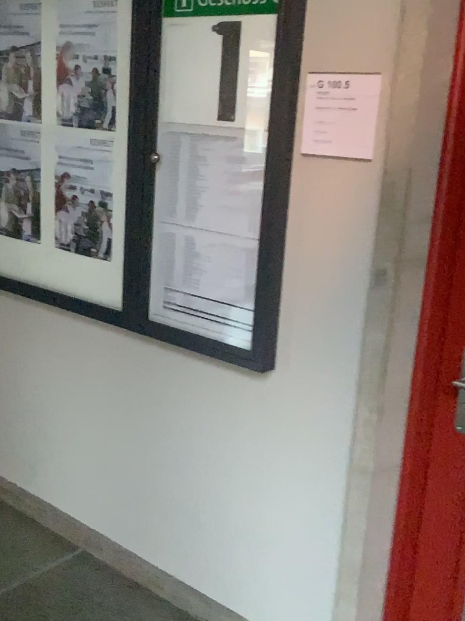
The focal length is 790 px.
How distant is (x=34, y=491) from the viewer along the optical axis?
10.1 feet

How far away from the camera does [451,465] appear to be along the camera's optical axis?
2.06m

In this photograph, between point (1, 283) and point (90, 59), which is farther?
point (1, 283)

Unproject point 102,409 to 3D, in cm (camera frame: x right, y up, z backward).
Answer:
(-46, -35, -278)

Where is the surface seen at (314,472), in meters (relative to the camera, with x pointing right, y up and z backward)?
(0.23, -0.45, -2.25)

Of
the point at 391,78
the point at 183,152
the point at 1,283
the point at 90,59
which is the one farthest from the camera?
the point at 1,283

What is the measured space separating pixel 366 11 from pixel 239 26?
39 centimetres

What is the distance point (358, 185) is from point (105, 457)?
1.38 metres

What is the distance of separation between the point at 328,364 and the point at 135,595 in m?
1.09

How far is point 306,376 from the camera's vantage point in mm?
2205

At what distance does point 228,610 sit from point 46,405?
1.01 meters

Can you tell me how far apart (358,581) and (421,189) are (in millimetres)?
1068

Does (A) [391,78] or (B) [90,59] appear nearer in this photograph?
(A) [391,78]

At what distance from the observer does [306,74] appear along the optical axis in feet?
6.68

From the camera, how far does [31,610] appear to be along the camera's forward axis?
252 centimetres

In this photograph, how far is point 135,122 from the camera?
8.04 ft

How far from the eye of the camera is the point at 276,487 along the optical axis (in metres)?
2.34

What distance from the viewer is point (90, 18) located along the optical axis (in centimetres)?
250

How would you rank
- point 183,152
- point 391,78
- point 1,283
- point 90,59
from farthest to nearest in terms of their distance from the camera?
point 1,283 > point 90,59 > point 183,152 > point 391,78

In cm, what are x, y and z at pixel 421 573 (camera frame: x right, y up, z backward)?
(50, -70, -216)

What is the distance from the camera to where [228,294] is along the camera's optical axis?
2336mm

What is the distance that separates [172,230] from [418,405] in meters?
0.90
